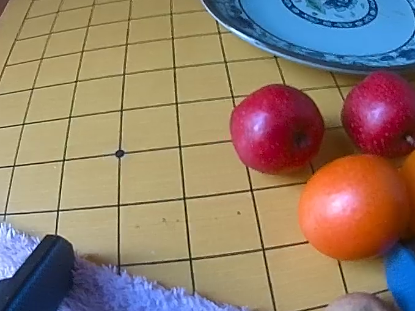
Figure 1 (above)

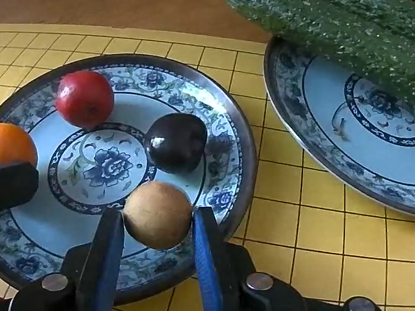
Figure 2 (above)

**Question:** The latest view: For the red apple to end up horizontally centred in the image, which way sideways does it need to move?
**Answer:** right

